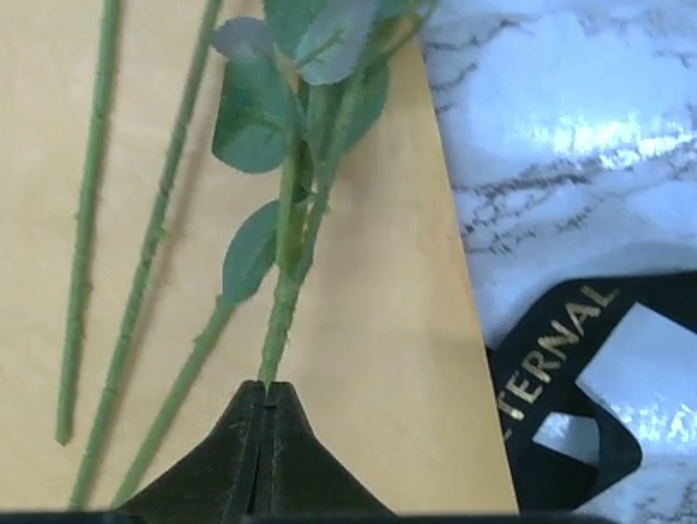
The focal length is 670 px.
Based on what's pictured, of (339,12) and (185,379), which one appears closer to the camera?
(339,12)

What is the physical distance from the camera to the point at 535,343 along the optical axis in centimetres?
21.1

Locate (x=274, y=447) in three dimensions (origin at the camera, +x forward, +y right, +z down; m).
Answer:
(0.102, -0.011, 0.029)

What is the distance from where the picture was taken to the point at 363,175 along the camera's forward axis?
223mm

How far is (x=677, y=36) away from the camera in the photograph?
208 mm

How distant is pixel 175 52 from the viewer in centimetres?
22.8

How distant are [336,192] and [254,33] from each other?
61 millimetres

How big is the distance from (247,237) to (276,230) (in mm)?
24

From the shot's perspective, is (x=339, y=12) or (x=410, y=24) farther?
(x=410, y=24)

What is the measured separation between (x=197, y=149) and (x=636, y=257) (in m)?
0.147

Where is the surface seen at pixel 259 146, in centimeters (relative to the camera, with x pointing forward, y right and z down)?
(20.1, -2.7, -3.4)

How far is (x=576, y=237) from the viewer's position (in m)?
0.218

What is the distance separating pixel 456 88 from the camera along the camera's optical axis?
0.717 ft

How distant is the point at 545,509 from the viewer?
0.224 m

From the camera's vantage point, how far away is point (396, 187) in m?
0.221

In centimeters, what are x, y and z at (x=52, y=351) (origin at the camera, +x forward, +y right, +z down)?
(24.9, -11.4, 3.4)

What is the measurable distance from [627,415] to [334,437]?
9.7 centimetres

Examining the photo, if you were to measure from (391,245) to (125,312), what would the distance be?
3.94 inches

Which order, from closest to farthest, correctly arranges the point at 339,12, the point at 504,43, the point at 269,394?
the point at 269,394 → the point at 339,12 → the point at 504,43

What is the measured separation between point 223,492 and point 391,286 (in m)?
0.147

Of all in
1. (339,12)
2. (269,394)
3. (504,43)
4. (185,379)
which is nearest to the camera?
(269,394)

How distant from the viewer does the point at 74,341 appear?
24.5 centimetres

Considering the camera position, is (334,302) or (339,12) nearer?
(339,12)
